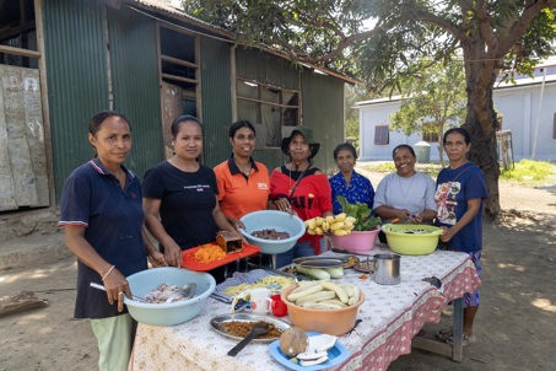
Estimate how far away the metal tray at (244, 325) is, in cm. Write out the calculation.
Opposite edges: (210, 321), (288, 328)
True size across the line of sight ~ 34.7 cm
Apparent size = sqrt((288 - 210)**2 + (328 - 321)**2) = 78 px
Focal length ~ 380 px
Depth = focal length * true size / apparent size = 380 * 34.7 / 78 = 169.1 cm
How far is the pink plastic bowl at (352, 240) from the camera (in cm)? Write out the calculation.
Opposite edges: (330, 242), (377, 236)
True size across the line of sight ~ 35.9 cm
Apparent size = sqrt((377 - 330)**2 + (242 - 236)**2) = 47 px
Depth = focal length * true size / apparent size = 380 * 35.9 / 47 = 290.3 cm
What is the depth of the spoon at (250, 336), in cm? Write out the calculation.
Opposite edges: (227, 354), (268, 324)
True size across the line of sight ~ 20.3 cm
Apparent size = sqrt((268 - 227)**2 + (354 - 324)**2) = 51 px
Depth = focal length * true size / apparent size = 380 * 20.3 / 51 = 151.3 cm
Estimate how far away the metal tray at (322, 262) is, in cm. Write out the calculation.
Opposite edges: (293, 262), (344, 262)
True size across the line of sight ~ 31.1 cm
Apparent size = 344 - 293 = 51 px
Depth = focal length * true size / apparent size = 380 * 31.1 / 51 = 231.7 cm
